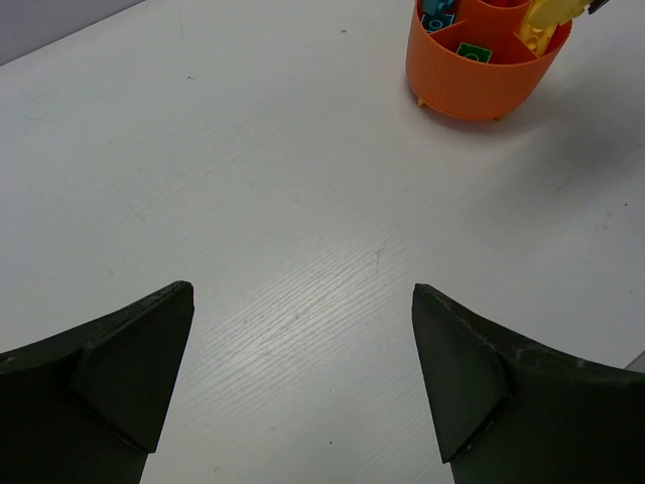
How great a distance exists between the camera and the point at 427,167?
0.426 m

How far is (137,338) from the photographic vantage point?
10.5 cm

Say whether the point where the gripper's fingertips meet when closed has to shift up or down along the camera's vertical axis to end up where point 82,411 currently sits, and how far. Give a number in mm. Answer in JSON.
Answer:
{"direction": "down", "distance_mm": 17}

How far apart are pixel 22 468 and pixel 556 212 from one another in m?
0.451

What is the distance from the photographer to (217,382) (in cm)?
34.8

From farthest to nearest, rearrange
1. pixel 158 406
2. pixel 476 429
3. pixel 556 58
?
pixel 556 58
pixel 158 406
pixel 476 429

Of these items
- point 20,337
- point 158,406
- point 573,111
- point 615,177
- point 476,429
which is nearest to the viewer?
point 476,429

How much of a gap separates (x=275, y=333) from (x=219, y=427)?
0.091 meters

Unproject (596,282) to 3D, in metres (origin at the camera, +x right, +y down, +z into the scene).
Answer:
(0.265, 0.035, 0.370)

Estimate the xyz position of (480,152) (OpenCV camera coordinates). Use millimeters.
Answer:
(181, -102, 431)

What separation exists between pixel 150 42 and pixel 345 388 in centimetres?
49.4

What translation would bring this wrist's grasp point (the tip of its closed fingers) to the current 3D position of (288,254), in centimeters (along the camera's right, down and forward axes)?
(-2.1, -0.8, 24.4)

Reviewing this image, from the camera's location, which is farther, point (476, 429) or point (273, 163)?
point (273, 163)

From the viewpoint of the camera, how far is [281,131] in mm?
453

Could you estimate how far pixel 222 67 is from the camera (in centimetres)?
49.7

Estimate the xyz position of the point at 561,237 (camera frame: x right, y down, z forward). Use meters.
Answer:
(0.245, -0.008, 0.389)

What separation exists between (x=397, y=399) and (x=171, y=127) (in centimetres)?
38.1

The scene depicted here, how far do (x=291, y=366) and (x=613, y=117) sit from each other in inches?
17.63

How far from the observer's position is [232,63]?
498mm

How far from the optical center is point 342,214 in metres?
0.409

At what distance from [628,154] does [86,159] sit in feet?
1.970

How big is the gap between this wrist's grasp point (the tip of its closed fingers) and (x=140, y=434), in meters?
0.069

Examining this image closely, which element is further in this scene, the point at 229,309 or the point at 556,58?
the point at 556,58

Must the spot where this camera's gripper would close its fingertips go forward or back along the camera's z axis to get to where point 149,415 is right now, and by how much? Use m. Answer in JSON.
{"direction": "back", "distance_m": 0.037}

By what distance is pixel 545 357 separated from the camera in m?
0.078

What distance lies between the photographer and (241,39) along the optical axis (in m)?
0.514

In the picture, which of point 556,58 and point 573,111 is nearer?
point 573,111
